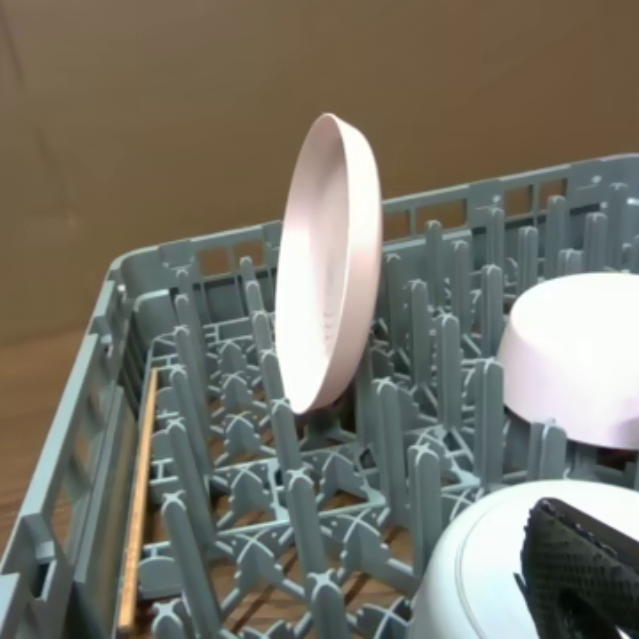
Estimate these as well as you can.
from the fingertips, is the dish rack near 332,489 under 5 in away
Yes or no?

No.

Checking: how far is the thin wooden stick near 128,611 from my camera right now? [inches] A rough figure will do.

11

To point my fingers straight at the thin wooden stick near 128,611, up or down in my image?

down

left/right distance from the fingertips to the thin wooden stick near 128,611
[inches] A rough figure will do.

left by 2

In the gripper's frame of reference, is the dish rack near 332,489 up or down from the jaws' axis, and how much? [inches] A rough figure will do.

down by 6

